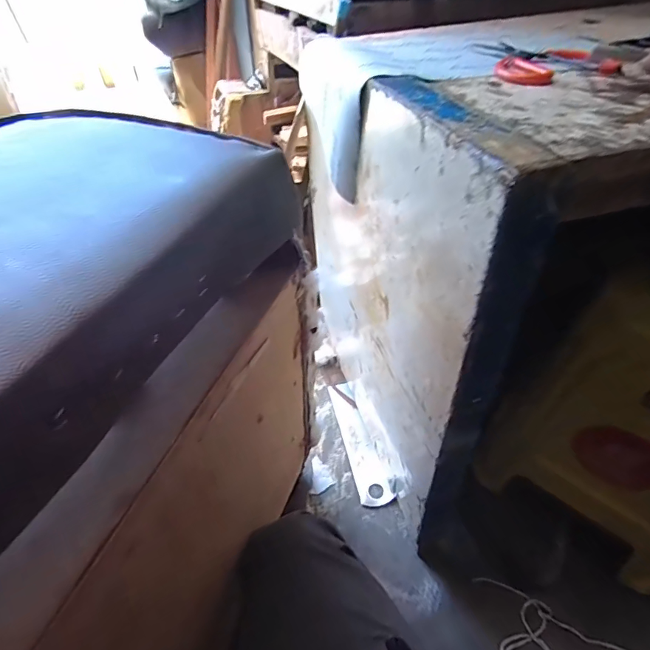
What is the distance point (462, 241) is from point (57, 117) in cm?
39.5

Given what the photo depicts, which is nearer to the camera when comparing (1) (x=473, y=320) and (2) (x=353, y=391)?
(1) (x=473, y=320)

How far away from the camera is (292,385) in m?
0.551

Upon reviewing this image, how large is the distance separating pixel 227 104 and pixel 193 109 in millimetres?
870

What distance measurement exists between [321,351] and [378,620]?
0.664 meters

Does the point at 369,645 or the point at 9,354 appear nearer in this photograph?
the point at 9,354

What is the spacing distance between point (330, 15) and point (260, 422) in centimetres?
76.5

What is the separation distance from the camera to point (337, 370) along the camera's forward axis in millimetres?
1071

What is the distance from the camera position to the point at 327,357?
107.3 cm

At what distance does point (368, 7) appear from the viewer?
0.741 metres

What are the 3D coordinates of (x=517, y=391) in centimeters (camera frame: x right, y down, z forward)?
(33.9, 11.8, 72.4)

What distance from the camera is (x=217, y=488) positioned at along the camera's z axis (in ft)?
1.287

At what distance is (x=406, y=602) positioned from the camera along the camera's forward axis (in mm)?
724

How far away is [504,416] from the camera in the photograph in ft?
2.482

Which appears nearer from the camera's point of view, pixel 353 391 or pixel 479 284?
pixel 479 284

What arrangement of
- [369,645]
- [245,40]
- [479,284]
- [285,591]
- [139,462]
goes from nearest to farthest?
[139,462] → [479,284] → [369,645] → [285,591] → [245,40]

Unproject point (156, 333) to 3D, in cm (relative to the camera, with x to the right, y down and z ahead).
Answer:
(-11.9, 0.6, 29.2)

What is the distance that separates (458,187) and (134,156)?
0.270m

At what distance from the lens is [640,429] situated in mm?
583

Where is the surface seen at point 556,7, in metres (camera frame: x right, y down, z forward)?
(0.498, -0.682, 0.873)

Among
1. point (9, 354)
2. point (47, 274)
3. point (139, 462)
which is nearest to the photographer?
point (9, 354)

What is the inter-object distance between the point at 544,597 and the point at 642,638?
14.9cm

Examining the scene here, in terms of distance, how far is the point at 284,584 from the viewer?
51.3 centimetres
